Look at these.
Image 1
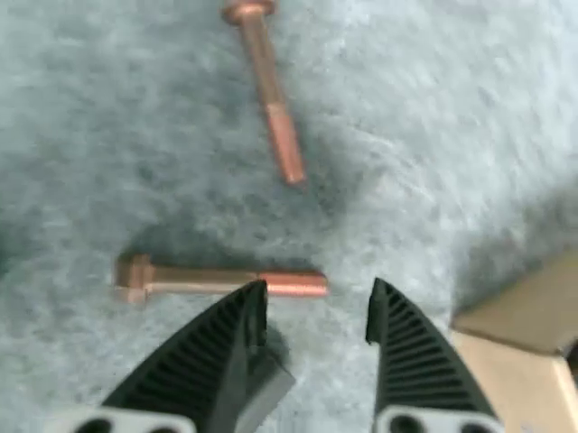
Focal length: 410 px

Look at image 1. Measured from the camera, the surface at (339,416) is 6.1 in away.
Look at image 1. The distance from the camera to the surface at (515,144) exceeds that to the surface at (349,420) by 1.3 in.
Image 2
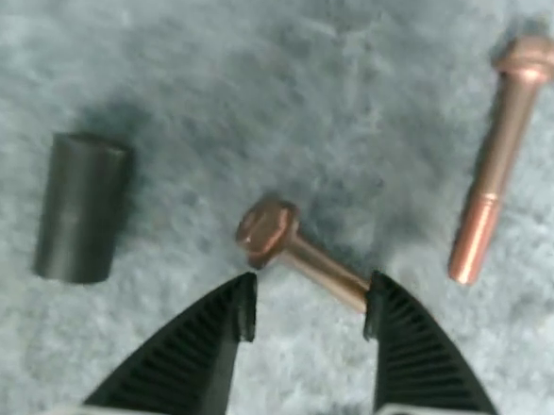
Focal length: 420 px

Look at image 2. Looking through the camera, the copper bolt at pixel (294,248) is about 5.0 in away.
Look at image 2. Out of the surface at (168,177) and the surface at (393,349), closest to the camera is the surface at (393,349).
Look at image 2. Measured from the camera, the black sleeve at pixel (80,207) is 4.5 in away.
